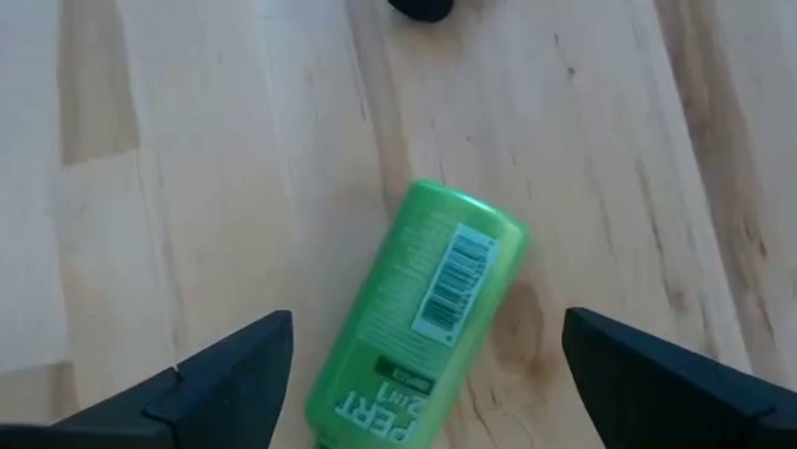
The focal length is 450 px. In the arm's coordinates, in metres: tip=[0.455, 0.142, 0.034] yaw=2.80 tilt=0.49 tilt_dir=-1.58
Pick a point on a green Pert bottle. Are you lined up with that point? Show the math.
Green Pert bottle: pixel (454, 245)
Where the gripper would land: (439, 322)
Offset right in the image ≈ 0.005 m
Offset up in the image ≈ 0.020 m
Image right, in the arm's axes = (cos(yaw), sin(yaw)) = (cos(2.80), sin(2.80)) = (-0.942, 0.335)
Image up, in the arm's axes = (-sin(yaw), cos(yaw)) = (-0.335, -0.942)
Move = offset right * image right + offset up * image up = 0.005 * (-0.942, 0.335) + 0.020 * (-0.335, -0.942) = (-0.011, -0.017) m
Goal = tip + move = (0.455, 0.142) + (-0.011, -0.017) = (0.444, 0.125) m
Distance to move = sqrt((-0.011)^2 + (-0.017)^2) = 0.02025 m
Lined up (within 0.02 m)? 0.02025 >= 0.02, so no
